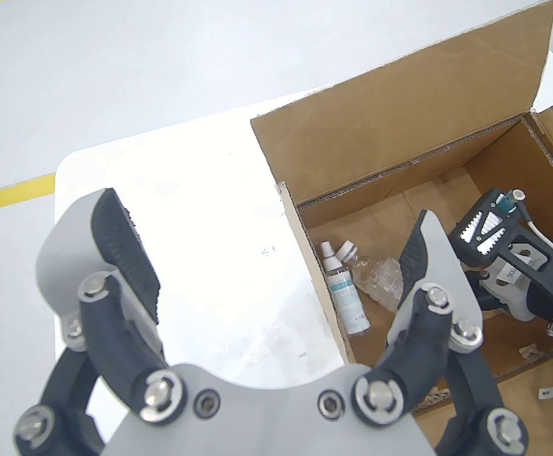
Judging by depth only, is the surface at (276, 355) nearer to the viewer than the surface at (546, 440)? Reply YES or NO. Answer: NO
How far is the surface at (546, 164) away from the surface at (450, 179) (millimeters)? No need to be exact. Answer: 154 mm
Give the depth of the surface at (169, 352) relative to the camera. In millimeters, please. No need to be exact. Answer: 487 mm
